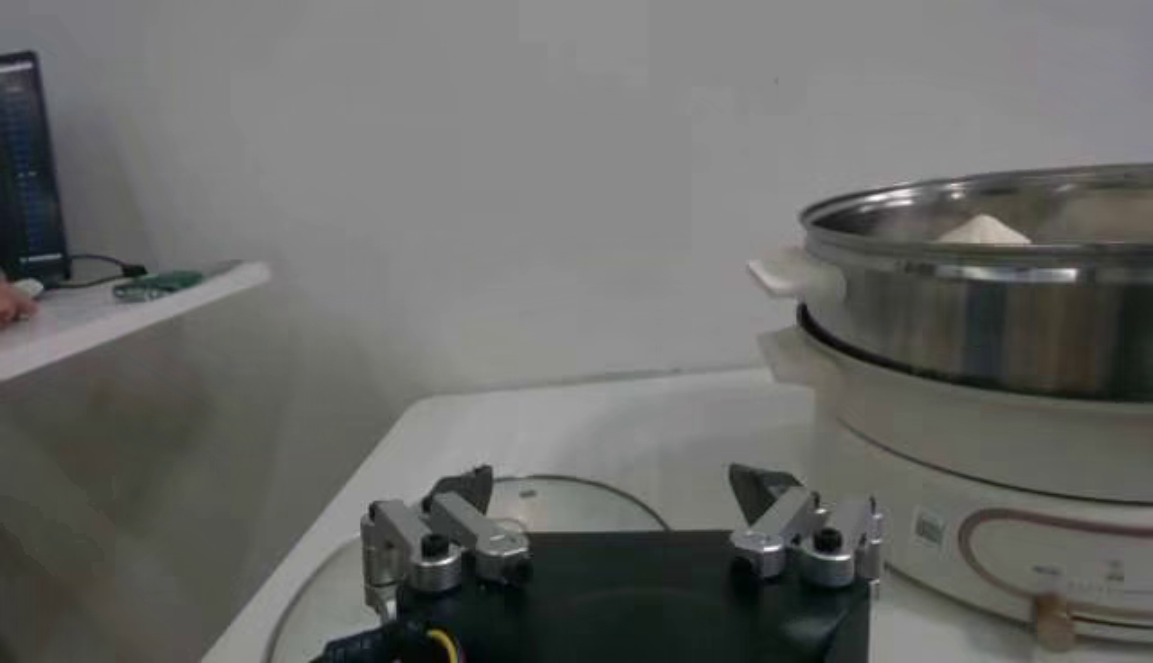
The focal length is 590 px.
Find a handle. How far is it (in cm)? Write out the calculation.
Location: (795, 276)
Opposite edges: (752, 273), (842, 273)
Span in pixels = 842 - 752 = 90 px
Real span ≈ 5.7 cm
Depth = focal length · real span / span in pixels = 590 · 5.7 / 90 = 37.4 cm
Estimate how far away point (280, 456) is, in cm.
84.2
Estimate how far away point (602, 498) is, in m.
0.51
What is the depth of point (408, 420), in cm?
71.4
